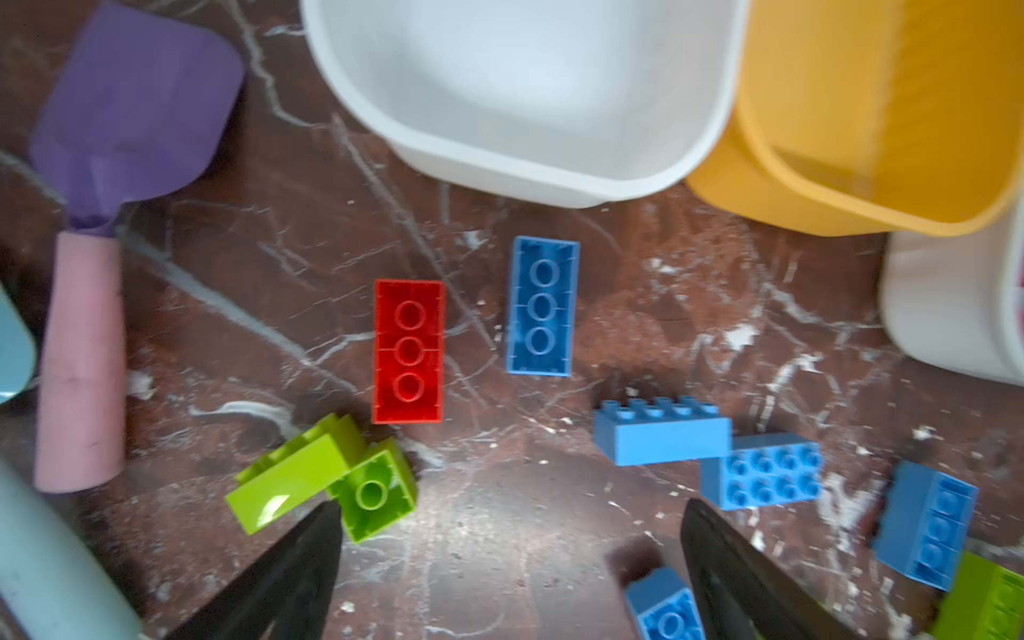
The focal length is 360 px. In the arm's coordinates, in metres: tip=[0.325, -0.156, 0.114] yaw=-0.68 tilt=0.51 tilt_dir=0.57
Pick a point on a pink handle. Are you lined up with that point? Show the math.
Pink handle: at (82, 363)
Going straight down, the gripper lands at: (473, 419)
Offset right in the picture ≈ -0.162 m
Offset up in the picture ≈ 0.035 m
Picture right, in the arm's axes = (cos(yaw), sin(yaw)) = (cos(-0.68), sin(-0.68)) = (0.778, -0.629)
Picture up, in the arm's axes = (-sin(yaw), cos(yaw)) = (0.629, 0.778)
Move = offset right × picture right + offset up × picture up = -0.162 × (0.778, -0.629) + 0.035 × (0.629, 0.778) = (-0.104, 0.129) m
Target = tip + move = (0.325, -0.156) + (-0.104, 0.129) = (0.221, -0.027) m
Distance to move = √((-0.104)² + 0.129²) = 0.166 m
Lined up (within 0.02 m)? 0.166 ≥ 0.02, so no
